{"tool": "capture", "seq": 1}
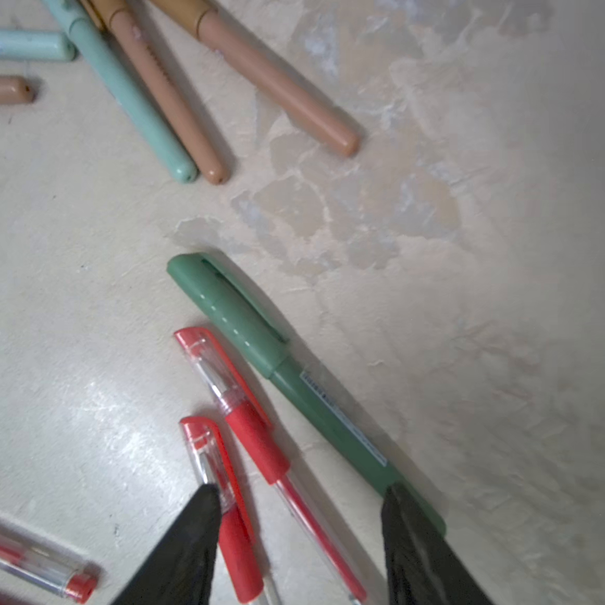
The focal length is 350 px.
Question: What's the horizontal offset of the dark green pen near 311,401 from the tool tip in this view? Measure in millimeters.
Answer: It comes to 5 millimeters right.

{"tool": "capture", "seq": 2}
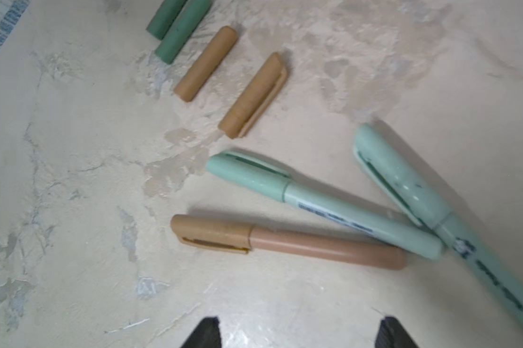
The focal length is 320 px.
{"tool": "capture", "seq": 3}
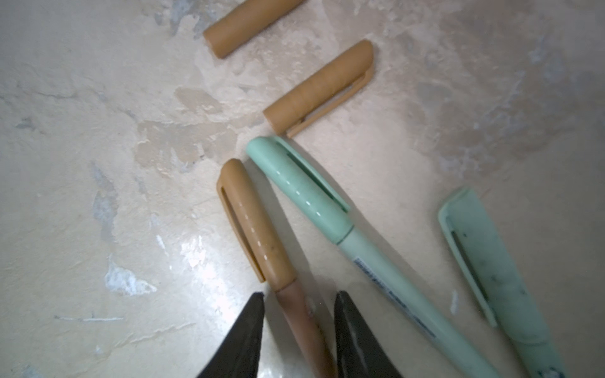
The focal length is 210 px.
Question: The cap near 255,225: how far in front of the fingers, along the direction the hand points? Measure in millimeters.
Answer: About 15 millimeters along the axis.

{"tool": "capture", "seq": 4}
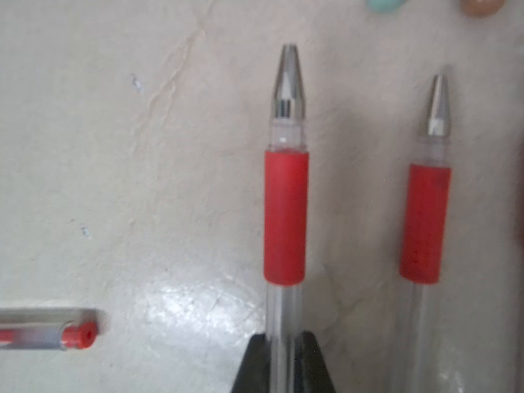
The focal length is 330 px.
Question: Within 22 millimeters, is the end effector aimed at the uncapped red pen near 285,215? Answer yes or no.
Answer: No

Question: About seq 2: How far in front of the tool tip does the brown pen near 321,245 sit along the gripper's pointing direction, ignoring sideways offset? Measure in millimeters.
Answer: 64 millimeters ahead.

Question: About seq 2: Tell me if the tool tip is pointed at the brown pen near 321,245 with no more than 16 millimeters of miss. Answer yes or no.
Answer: No

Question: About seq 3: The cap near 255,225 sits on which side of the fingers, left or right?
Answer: I'm going with left.

